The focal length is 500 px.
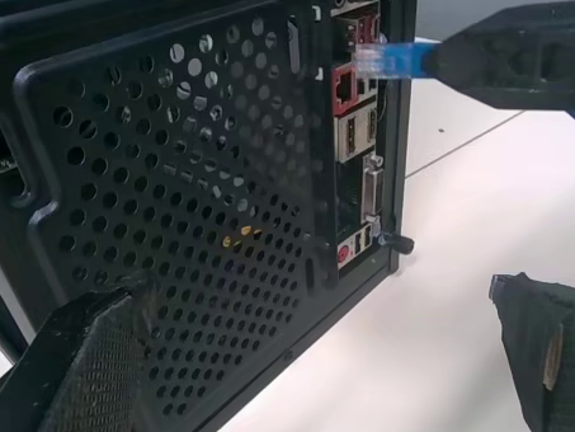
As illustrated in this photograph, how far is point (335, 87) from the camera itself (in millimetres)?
200

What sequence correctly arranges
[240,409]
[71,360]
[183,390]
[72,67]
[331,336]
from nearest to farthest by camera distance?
1. [71,360]
2. [72,67]
3. [183,390]
4. [240,409]
5. [331,336]

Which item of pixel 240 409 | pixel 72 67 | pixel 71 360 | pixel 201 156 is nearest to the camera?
pixel 71 360

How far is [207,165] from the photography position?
160 mm

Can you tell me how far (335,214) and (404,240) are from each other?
7.1cm

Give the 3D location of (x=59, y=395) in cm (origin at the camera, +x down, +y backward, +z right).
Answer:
(2.2, -6.0, -2.8)

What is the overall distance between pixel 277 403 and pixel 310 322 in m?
0.042

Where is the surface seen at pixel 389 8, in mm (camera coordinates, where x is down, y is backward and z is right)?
(-84, -207, 41)

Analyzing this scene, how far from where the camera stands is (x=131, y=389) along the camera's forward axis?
3.40 inches

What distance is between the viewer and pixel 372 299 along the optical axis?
280 mm

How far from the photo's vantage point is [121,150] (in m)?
0.135

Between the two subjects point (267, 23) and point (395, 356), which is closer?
point (267, 23)

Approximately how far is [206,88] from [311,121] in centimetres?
5.4

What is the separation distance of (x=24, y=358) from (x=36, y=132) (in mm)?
68

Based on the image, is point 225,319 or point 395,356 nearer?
point 225,319

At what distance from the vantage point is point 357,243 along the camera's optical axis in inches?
10.04

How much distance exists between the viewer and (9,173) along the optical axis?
0.379ft

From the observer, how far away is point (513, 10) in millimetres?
141

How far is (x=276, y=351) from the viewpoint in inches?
9.00

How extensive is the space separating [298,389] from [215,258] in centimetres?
9.2

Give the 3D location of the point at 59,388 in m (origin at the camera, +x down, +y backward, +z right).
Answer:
(0.022, -0.061, -0.029)

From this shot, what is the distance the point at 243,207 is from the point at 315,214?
4.4cm
